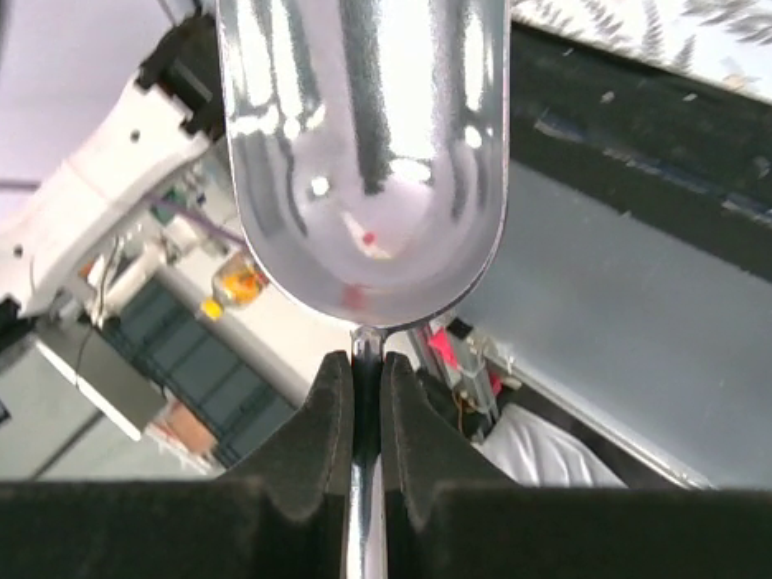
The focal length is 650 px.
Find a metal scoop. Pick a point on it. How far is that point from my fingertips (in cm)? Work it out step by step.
Where the fingertips would meet: pixel (372, 368), depth ≈ 14.9 cm
Metal scoop: pixel (365, 12), depth ≈ 11.2 cm
Ahead = object depth - fingertip depth = 11.2 - 14.9 = -3.7 cm
Right of the fingertips ≈ -0.1 cm
Down from the fingertips ≈ -6.6 cm
Total distance = √(ahead² + right² + down²) = √((-3.7)² + (-0.1)² + (-6.6)²) = 7.6 cm
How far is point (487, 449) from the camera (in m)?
1.092
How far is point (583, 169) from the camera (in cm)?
44.6
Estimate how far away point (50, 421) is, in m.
3.104
